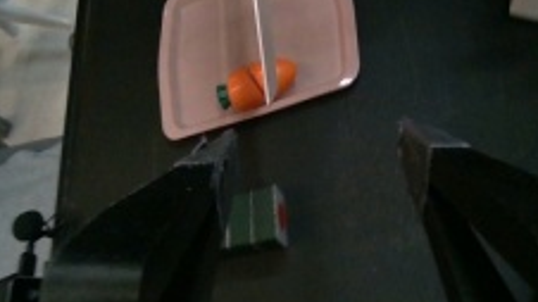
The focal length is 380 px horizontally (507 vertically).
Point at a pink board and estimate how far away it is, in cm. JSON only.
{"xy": [208, 27], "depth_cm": 45.5}
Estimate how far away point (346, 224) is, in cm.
34.5
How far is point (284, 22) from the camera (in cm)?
43.1
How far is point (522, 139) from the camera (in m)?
0.332
